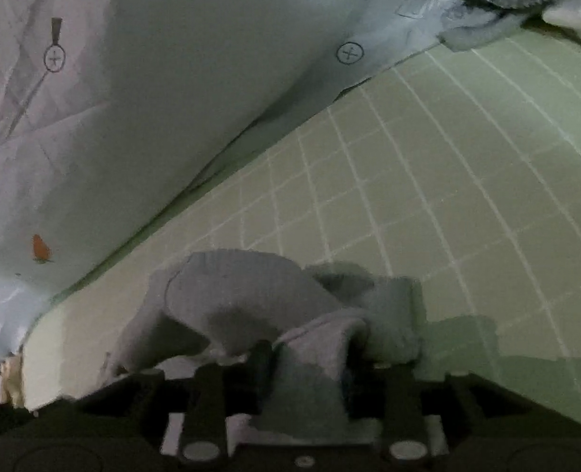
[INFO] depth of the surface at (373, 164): 26 cm
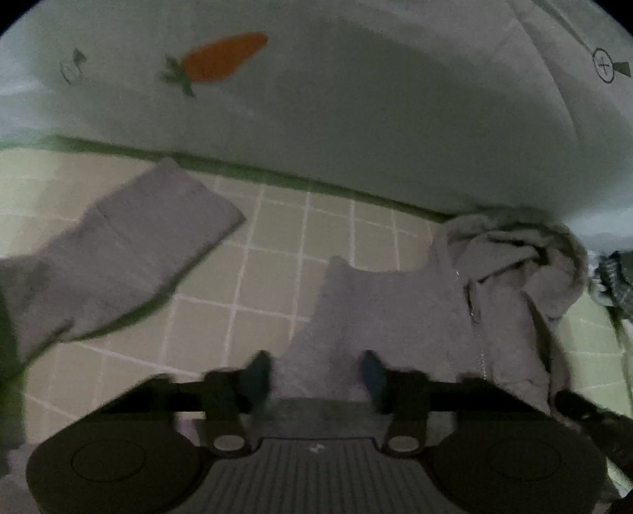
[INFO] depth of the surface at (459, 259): 25 cm
